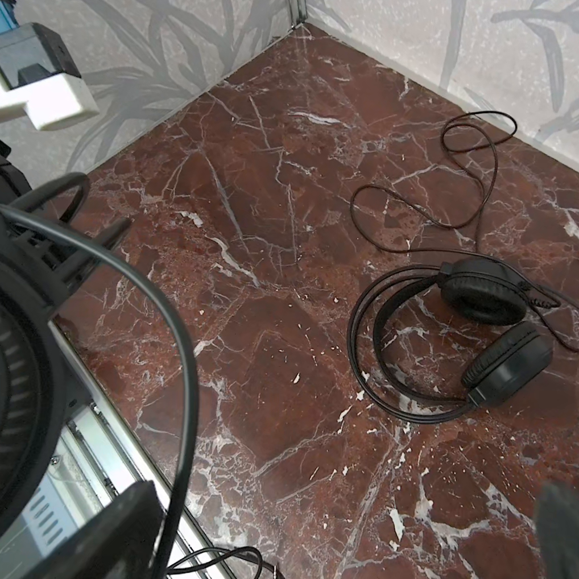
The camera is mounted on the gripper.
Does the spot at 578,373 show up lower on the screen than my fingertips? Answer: no
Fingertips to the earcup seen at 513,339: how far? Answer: ~0.355 m
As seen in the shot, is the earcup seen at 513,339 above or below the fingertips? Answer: above
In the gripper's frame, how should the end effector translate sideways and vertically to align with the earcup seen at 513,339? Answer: 0.183 m right; 0.145 m down
